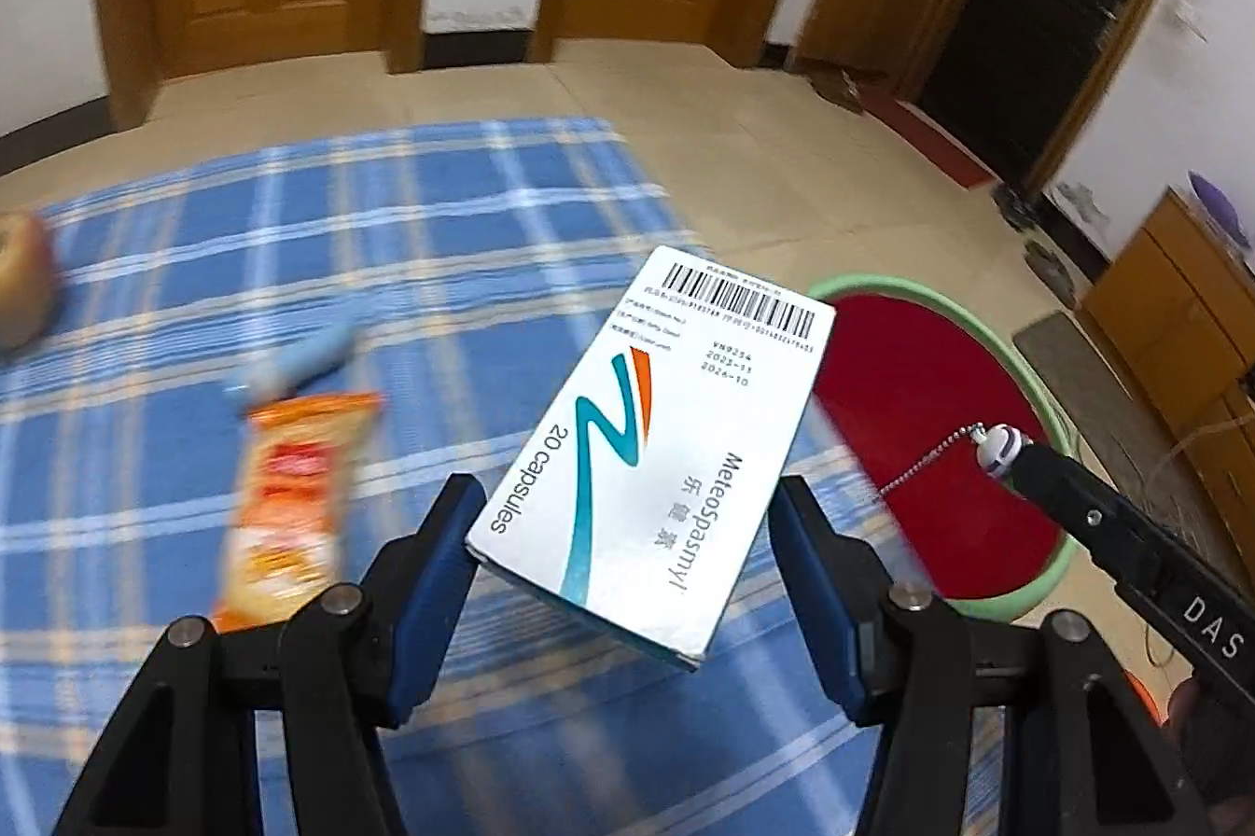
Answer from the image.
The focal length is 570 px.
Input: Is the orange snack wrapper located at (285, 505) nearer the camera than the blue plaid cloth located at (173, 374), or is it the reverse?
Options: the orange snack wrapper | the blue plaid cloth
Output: the orange snack wrapper
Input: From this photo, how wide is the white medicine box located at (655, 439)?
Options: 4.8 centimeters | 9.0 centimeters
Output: 4.8 centimeters
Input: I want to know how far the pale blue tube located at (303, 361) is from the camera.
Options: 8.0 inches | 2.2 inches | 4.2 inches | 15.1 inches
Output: 8.0 inches
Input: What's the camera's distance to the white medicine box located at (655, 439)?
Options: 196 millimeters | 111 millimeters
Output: 111 millimeters
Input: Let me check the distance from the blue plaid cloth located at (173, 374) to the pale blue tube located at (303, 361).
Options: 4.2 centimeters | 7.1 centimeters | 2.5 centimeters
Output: 7.1 centimeters
